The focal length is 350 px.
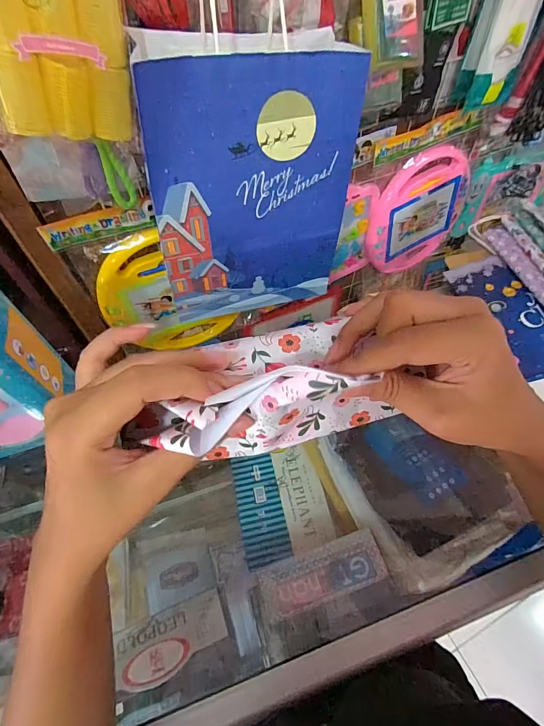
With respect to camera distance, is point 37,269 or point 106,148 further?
point 37,269

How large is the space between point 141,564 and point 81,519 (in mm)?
661

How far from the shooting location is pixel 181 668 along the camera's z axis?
39.7 cm

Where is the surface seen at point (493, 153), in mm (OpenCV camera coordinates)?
(496, -468, 791)

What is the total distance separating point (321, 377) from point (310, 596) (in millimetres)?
405

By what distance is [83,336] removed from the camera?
2.243 ft

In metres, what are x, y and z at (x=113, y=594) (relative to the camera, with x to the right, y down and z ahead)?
(-0.300, 0.438, 0.671)

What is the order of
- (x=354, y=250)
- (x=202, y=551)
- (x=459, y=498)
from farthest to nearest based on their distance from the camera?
(x=354, y=250), (x=202, y=551), (x=459, y=498)

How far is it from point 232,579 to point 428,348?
0.677 m

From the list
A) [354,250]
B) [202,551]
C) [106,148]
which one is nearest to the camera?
[106,148]

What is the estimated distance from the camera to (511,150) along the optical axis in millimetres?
789

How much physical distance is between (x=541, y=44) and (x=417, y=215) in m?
0.314

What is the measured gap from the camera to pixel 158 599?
64.1 centimetres

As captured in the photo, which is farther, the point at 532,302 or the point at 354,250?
the point at 354,250

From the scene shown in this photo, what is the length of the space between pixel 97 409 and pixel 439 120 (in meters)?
0.810

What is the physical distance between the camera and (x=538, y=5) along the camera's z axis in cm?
55.4

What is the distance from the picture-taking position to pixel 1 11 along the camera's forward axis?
0.296 meters

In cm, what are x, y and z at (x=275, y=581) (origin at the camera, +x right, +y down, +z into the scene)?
(0.4, 28.0, 45.3)

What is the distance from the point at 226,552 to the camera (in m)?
0.702

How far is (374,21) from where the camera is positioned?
43.8cm

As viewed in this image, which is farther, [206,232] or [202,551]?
[202,551]

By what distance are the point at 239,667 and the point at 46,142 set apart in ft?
2.238

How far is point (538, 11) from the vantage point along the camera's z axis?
0.566 meters
